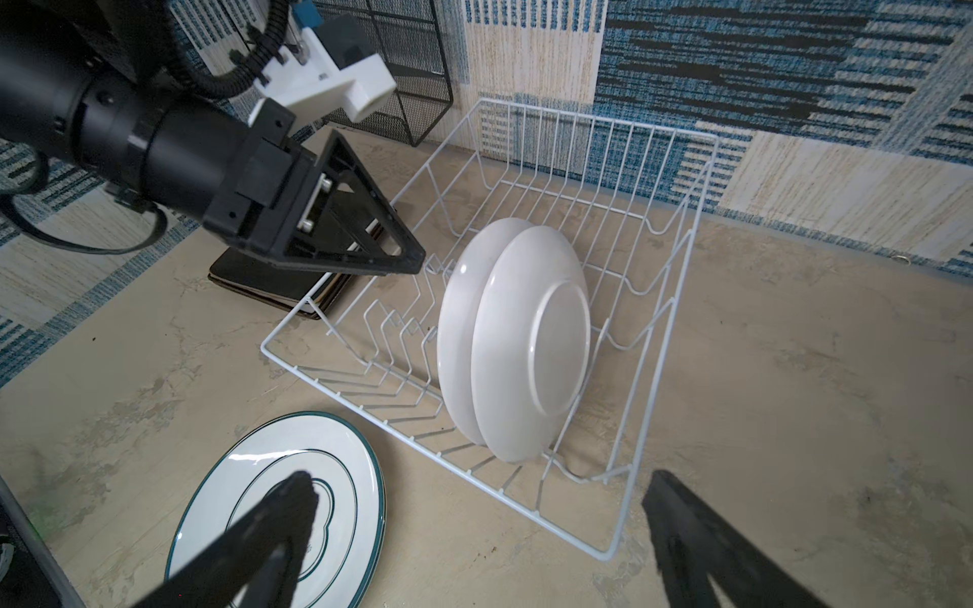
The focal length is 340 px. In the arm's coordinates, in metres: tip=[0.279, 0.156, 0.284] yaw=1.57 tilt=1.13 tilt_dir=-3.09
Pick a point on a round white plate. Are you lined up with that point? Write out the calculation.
Round white plate: at (532, 332)
Where the gripper would land if lowered vertically: (512, 555)
Offset right in the picture ≈ 0.028 m
Offset up in the picture ≈ 0.125 m
Picture right, in the arm's axes = (cos(yaw), sin(yaw)) = (cos(1.57), sin(1.57)) = (0.001, 1.000)
Picture up, in the arm's axes = (-sin(yaw), cos(yaw)) = (-1.000, 0.001)
Move = offset right × picture right + offset up × picture up = 0.028 × (0.001, 1.000) + 0.125 × (-1.000, 0.001) = (-0.125, 0.028) m
Goal = tip + move = (0.279, 0.156) + (-0.125, 0.028) = (0.154, 0.184) m
Distance to move = √((-0.125)² + 0.028²) = 0.128 m
Lined up (within 0.02 m)? 0.128 ≥ 0.02, so no
